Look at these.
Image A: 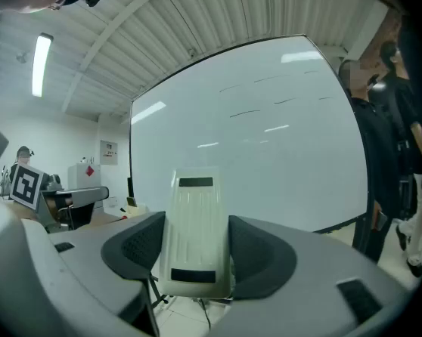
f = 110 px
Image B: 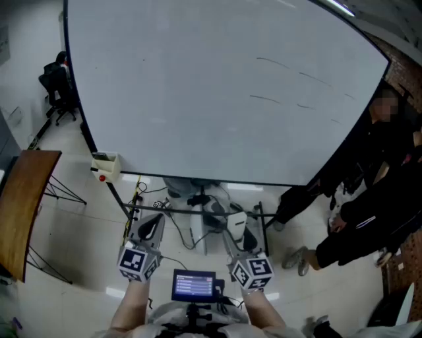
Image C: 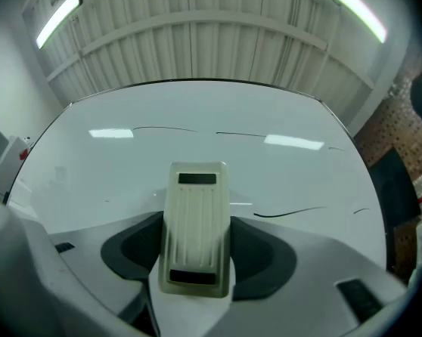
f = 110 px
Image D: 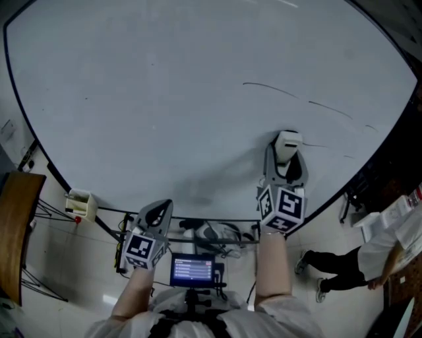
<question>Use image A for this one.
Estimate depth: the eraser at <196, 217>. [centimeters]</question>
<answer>8.4 centimeters</answer>
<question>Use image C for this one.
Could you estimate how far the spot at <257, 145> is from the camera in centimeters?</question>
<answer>16.2 centimeters</answer>
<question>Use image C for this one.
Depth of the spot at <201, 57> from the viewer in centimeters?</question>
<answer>94.8 centimeters</answer>
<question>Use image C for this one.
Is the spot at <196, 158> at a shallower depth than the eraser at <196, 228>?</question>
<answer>No</answer>
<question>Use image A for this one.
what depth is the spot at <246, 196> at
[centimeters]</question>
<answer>40.3 centimeters</answer>
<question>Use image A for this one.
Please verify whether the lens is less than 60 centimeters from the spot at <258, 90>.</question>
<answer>Yes</answer>
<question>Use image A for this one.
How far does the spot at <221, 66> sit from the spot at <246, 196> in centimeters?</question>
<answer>58.1 centimeters</answer>
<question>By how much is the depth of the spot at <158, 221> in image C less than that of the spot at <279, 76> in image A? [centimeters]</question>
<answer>26.7 centimeters</answer>
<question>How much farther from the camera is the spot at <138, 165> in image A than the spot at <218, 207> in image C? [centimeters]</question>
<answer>50.2 centimeters</answer>
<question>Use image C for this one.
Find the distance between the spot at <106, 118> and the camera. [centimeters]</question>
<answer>19.4 centimeters</answer>
